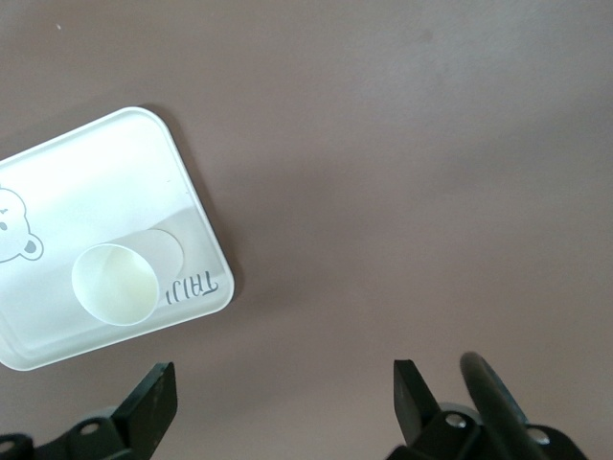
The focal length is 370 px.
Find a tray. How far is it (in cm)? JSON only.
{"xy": [105, 172], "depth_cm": 37.0}
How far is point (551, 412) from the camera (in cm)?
41.0
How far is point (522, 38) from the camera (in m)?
0.315
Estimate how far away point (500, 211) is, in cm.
35.5
